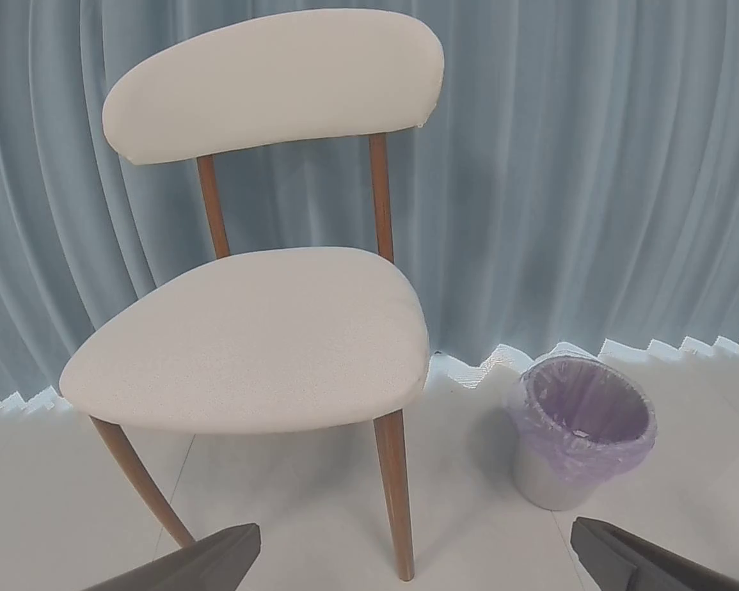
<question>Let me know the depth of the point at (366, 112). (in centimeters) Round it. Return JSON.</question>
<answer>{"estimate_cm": 44}</answer>
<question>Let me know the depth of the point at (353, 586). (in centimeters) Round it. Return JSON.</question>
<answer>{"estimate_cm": 43}</answer>
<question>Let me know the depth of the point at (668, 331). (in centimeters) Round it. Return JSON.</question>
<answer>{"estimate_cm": 87}</answer>
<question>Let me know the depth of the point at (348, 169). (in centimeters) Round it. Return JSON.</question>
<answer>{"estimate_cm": 72}</answer>
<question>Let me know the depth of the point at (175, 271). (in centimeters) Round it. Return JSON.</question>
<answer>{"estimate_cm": 71}</answer>
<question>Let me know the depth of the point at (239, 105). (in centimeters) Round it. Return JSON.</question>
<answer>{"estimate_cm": 45}</answer>
